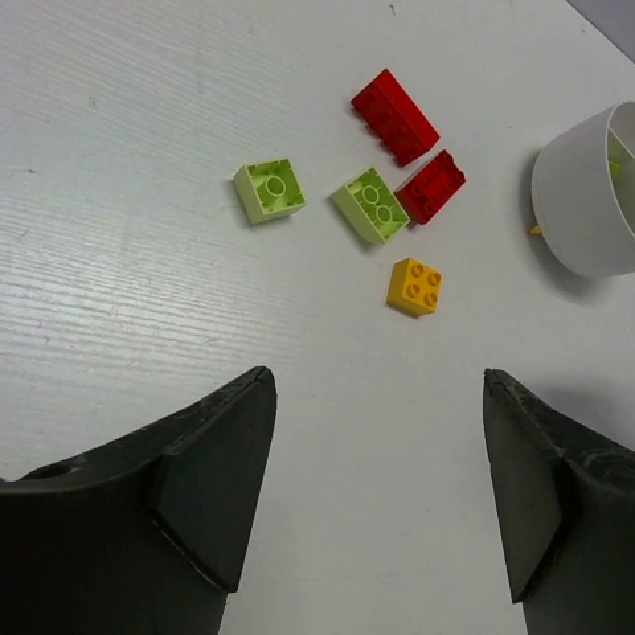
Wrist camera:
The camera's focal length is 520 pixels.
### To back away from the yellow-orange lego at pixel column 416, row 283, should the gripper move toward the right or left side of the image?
left

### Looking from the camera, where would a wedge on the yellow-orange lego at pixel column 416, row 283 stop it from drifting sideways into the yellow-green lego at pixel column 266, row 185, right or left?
left

